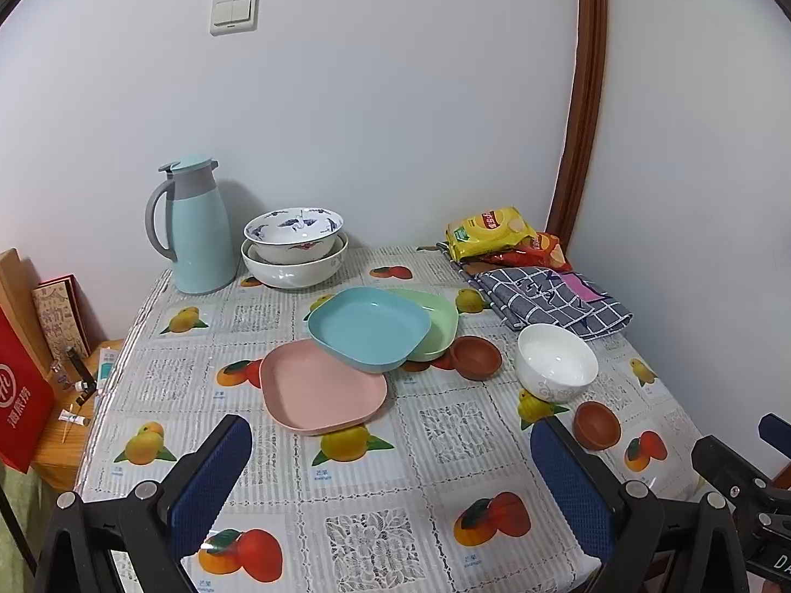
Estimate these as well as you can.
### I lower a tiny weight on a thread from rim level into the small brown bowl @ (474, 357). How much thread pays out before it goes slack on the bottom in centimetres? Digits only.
2

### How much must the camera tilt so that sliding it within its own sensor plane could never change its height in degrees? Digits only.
57

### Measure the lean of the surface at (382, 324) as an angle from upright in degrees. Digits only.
83

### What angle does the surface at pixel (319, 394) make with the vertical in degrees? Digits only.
87

